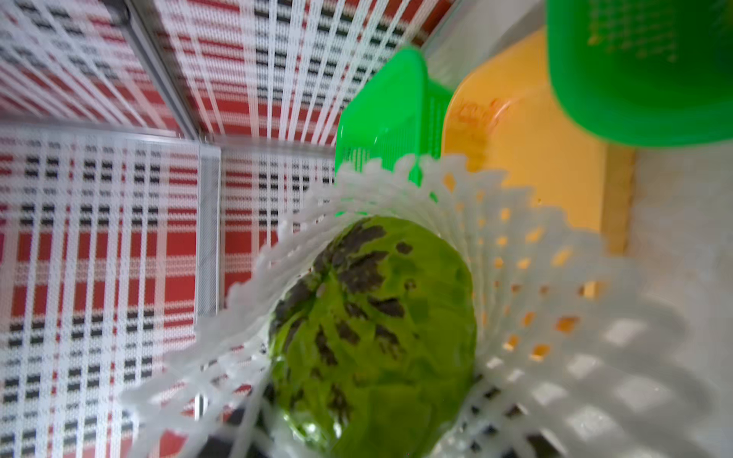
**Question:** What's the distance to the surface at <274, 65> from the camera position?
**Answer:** 53.0 centimeters

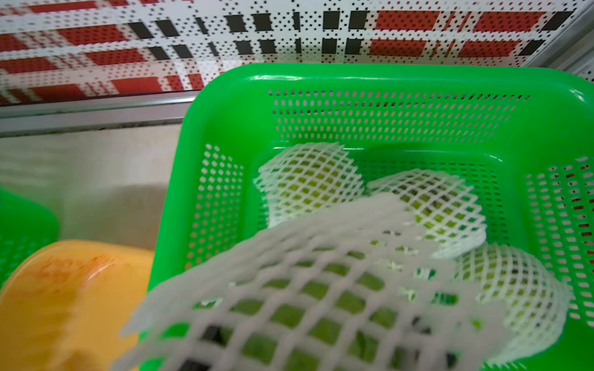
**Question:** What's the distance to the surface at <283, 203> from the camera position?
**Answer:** 20.7 centimeters

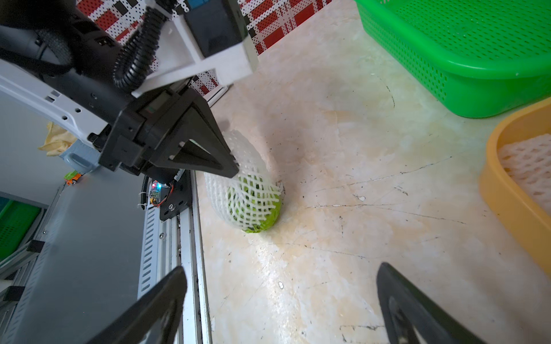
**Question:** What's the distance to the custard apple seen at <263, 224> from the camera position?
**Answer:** 26.0 centimeters

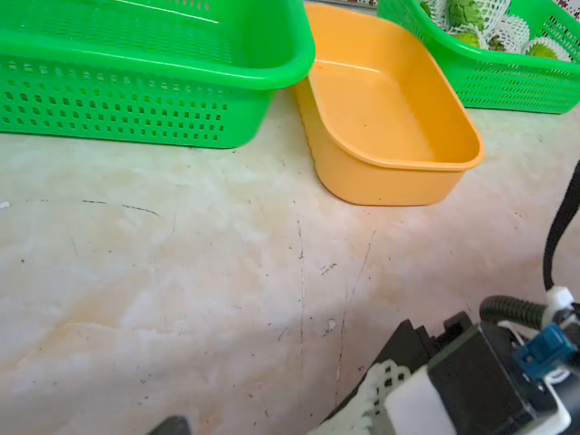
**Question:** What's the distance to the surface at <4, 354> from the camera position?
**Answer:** 26.3 centimeters

